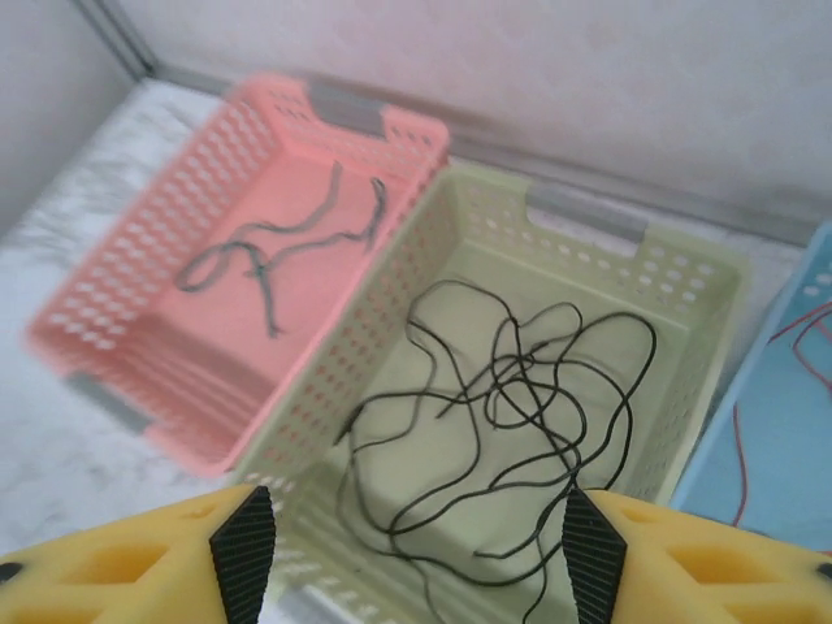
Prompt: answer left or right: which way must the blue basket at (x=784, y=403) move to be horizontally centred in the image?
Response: Left.

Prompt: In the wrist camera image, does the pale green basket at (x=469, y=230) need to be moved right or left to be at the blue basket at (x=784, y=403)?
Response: Right.

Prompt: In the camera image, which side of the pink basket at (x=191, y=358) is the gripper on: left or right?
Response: Right.

